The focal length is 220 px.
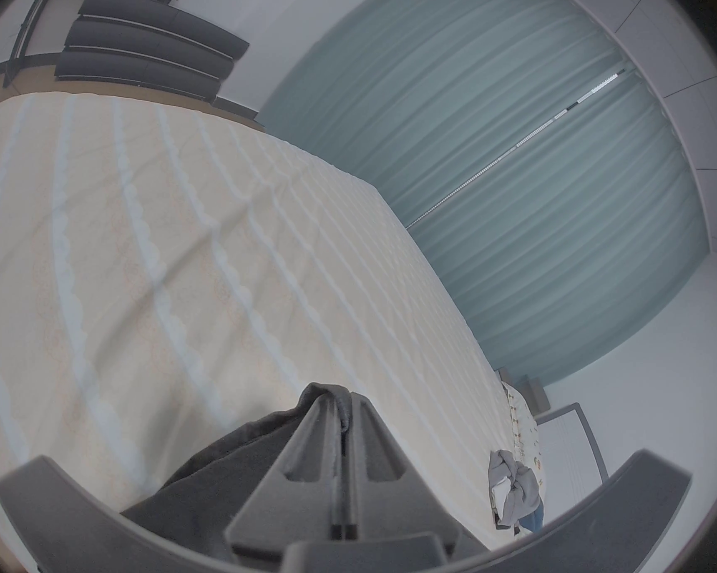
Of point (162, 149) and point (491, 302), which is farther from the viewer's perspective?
point (491, 302)

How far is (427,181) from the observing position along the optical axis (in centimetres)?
133.4

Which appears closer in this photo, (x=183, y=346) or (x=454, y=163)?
(x=183, y=346)

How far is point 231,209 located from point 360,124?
5.254 ft

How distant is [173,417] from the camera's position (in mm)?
104

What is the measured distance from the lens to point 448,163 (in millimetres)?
1261

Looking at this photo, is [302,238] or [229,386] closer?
[229,386]

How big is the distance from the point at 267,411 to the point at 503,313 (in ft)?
5.395

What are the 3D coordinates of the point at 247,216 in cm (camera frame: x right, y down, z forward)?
(-15.1, -9.6, 26.7)

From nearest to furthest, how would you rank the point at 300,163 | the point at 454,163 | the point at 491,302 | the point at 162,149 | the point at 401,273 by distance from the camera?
1. the point at 162,149
2. the point at 300,163
3. the point at 401,273
4. the point at 454,163
5. the point at 491,302

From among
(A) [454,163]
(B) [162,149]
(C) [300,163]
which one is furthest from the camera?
(A) [454,163]

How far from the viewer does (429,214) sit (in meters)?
1.377

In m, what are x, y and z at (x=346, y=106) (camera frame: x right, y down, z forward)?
(-0.066, -1.405, 1.388)

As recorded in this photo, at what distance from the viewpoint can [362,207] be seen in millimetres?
724

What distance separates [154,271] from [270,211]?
21.2 cm

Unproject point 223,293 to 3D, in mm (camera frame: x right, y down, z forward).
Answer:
(-131, 7, 188)

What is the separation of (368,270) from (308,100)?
1.918 meters

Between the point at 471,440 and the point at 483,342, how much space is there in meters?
1.226

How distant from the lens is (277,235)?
29.8 centimetres

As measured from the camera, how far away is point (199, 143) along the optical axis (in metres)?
0.256

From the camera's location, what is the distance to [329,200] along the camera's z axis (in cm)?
53.0

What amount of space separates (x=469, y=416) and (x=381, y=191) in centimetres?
140.1

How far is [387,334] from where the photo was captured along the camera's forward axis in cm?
39.0
